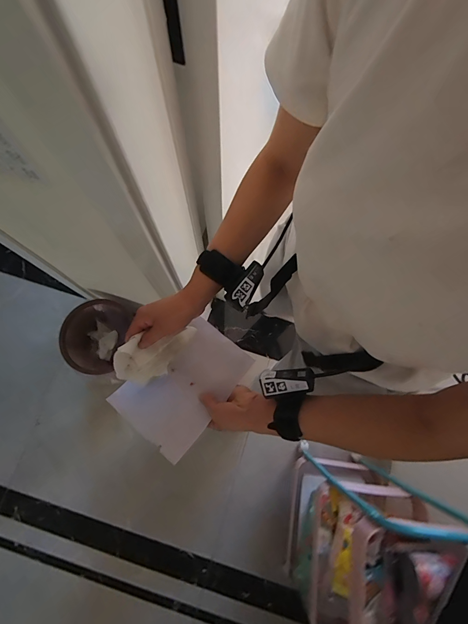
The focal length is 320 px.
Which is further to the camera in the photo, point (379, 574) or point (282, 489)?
point (282, 489)

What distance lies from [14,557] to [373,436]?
1420 millimetres

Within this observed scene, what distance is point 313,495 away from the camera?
3.599ft

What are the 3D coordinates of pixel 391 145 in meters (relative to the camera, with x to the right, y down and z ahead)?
(0.100, -0.106, 0.203)

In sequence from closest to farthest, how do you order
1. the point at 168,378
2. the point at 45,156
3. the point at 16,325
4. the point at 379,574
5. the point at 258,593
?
the point at 45,156 → the point at 168,378 → the point at 379,574 → the point at 258,593 → the point at 16,325

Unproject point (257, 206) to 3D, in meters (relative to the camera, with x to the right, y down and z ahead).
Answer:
(0.031, -0.139, 0.422)

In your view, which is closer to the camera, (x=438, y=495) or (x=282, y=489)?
(x=438, y=495)

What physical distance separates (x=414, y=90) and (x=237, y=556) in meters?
1.384

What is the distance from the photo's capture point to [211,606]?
1119mm

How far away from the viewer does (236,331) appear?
1348 mm

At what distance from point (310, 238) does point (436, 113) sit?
143mm

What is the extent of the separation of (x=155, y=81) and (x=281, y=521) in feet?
4.336

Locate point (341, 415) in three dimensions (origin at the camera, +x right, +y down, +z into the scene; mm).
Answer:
(128, 124, 381)

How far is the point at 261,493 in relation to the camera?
1.184 m

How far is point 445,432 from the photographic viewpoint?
308 millimetres

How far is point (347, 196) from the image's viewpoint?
0.809 feet

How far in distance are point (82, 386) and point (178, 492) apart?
54.5 centimetres

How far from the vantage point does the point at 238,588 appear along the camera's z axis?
1.121m

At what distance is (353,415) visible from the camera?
1.226ft

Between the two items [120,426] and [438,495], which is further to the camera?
[120,426]

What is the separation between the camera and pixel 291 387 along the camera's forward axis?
1.372 ft

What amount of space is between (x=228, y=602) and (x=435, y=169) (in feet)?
4.731

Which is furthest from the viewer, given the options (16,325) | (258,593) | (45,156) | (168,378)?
(16,325)
